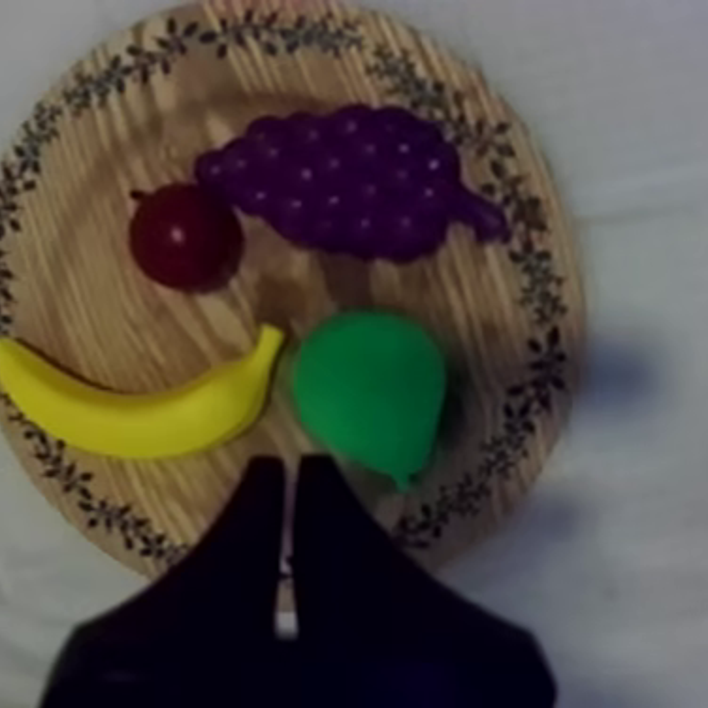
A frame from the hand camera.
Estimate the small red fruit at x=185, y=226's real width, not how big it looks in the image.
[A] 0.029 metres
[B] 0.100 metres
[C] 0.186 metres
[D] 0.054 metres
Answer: D
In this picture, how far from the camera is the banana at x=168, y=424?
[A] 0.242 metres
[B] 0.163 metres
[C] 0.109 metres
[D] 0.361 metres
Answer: D
